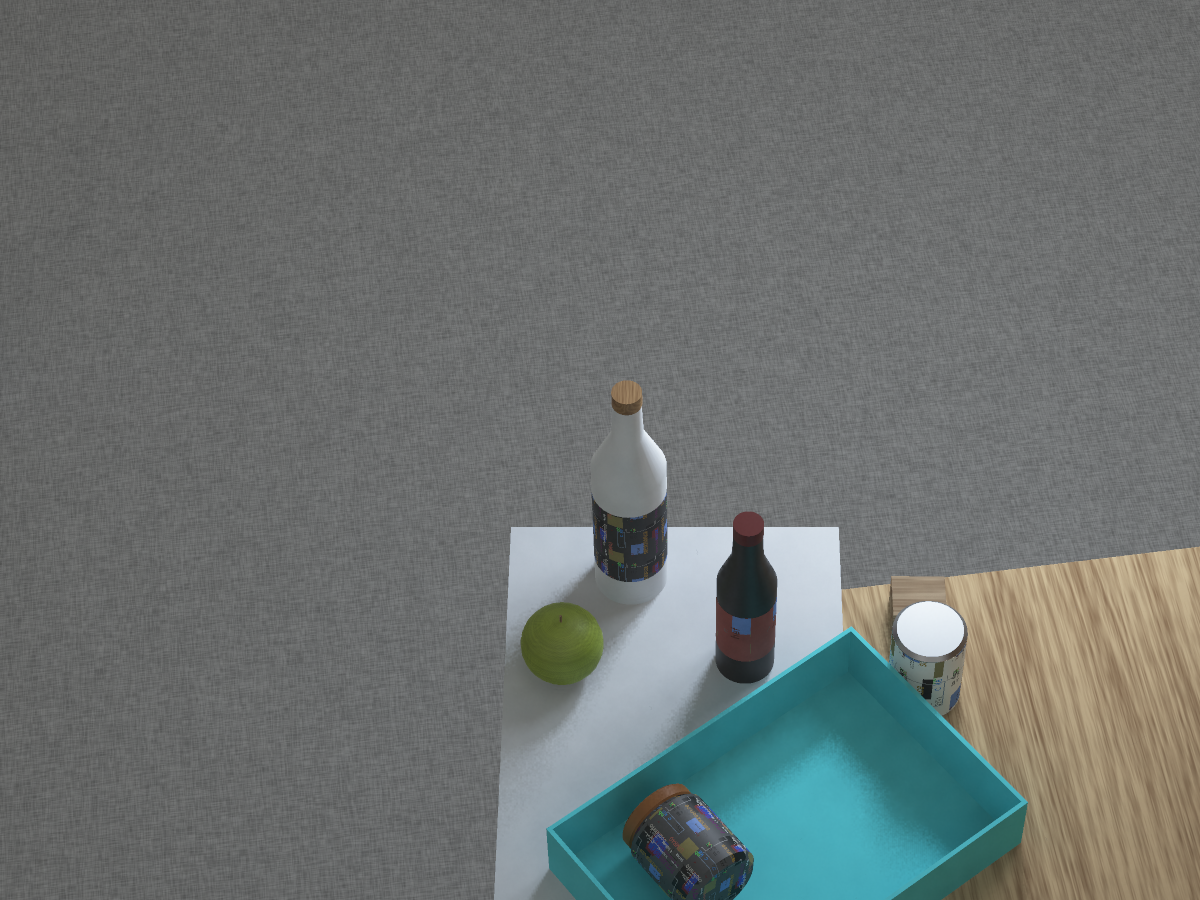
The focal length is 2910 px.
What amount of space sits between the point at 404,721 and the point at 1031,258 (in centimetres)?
124.7

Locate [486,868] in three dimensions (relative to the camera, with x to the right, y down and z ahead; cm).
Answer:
(-14.9, 55.0, 383.4)

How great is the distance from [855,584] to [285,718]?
0.818 metres

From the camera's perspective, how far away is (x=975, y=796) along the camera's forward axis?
2862 mm

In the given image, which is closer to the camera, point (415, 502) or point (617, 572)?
point (617, 572)

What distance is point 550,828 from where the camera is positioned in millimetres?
2776

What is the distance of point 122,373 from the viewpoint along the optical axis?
4376 mm

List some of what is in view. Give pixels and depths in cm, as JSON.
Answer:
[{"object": "jar", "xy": [687, 847], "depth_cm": 274.5}]

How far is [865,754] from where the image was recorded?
9.525 feet

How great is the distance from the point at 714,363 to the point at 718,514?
0.283 metres

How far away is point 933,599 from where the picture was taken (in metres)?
2.974

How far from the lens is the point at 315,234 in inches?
178.86

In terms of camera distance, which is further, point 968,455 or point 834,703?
point 968,455

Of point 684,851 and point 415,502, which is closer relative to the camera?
point 684,851

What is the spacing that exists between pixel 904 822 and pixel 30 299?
2.086 metres

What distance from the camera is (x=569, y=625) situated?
2.919 meters

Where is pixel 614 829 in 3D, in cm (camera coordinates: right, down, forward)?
(1.4, 37.2, 285.7)

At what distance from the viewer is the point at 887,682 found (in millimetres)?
2899
